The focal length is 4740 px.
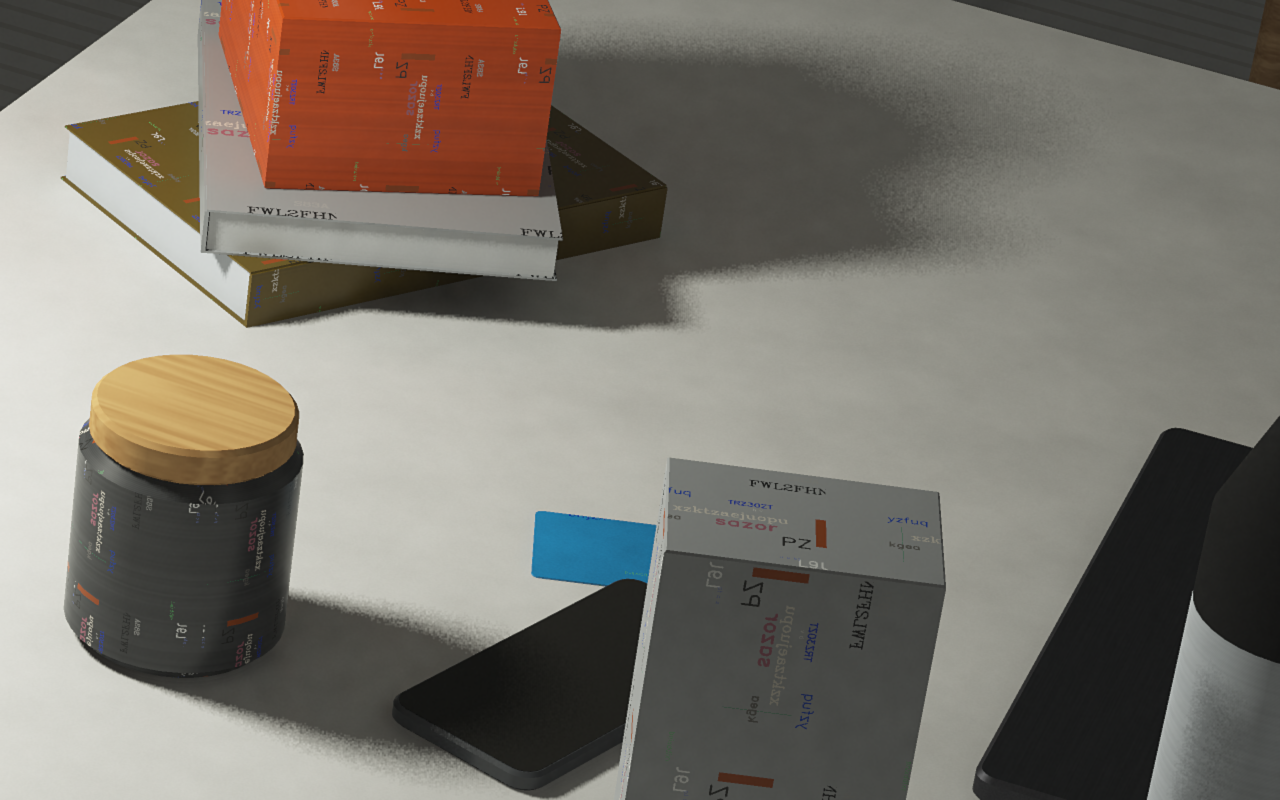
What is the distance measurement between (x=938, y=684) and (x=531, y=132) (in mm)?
355

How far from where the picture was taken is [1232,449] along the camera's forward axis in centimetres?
206.3

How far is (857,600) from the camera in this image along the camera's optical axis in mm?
1598

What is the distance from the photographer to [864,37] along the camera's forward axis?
7.994 feet

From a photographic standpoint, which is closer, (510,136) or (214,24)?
(510,136)

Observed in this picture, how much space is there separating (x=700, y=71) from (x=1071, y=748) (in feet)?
2.09

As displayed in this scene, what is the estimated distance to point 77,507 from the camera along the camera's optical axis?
1797mm

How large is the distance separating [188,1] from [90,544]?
626 mm

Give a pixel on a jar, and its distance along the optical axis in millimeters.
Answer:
[184,516], 1767 millimeters

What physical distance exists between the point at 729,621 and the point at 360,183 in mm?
534

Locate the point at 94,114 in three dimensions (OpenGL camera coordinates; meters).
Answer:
(-0.257, 0.135, -2.234)

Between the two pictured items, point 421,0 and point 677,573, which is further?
point 421,0

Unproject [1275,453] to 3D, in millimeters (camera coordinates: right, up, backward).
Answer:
(217, -18, -1620)

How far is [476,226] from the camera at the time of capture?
2074mm

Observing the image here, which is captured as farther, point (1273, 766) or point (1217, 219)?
point (1217, 219)

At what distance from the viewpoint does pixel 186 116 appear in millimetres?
2182

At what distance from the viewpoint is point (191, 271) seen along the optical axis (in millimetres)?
2097

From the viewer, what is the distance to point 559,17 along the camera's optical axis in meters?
2.41
